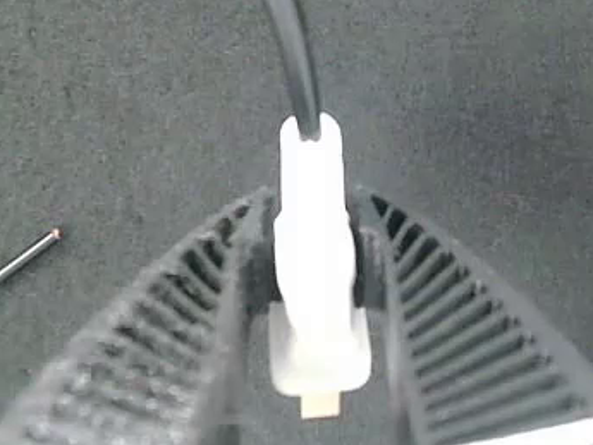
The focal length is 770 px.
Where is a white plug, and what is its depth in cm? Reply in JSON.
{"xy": [320, 353], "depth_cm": 12.3}
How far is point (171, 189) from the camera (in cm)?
20.9
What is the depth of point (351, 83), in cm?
22.1
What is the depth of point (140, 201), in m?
0.207
